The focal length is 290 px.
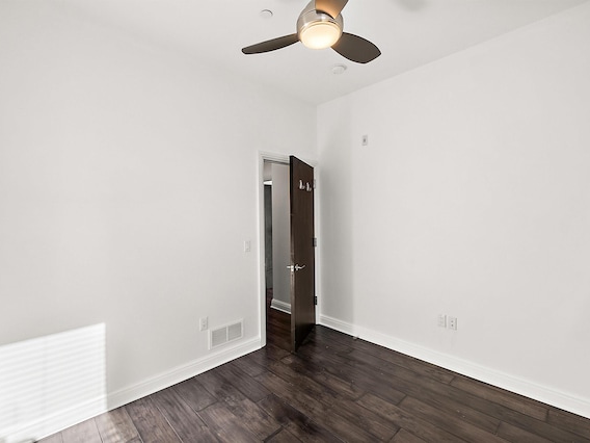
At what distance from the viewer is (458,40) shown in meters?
2.55

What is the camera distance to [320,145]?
3980mm

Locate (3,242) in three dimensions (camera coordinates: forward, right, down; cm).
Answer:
(182, -182, 13)

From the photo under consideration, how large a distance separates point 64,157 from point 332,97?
9.51 feet

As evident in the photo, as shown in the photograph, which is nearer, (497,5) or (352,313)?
(497,5)

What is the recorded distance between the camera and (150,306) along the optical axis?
245 centimetres

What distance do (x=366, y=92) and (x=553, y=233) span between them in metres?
2.30

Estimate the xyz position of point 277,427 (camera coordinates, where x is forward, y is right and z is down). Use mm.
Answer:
(2034, -120, 1423)

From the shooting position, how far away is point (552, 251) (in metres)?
2.31

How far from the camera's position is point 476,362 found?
2.68 metres

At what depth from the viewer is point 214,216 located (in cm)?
289

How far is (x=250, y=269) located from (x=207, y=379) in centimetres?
109

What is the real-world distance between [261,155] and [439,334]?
8.52 feet

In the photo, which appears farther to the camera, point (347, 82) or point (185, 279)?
point (347, 82)

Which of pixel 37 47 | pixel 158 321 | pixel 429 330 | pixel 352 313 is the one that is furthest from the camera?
pixel 352 313

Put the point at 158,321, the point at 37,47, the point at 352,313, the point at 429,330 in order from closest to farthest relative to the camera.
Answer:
the point at 37,47
the point at 158,321
the point at 429,330
the point at 352,313

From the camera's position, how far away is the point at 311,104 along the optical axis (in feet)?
12.8

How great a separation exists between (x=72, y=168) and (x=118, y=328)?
124 centimetres

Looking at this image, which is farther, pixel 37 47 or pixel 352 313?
pixel 352 313

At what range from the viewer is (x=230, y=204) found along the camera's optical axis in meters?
3.01

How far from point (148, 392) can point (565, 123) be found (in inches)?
153

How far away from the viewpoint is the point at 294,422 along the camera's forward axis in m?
2.08

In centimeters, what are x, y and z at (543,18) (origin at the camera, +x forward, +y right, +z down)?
(231, 193, -158)
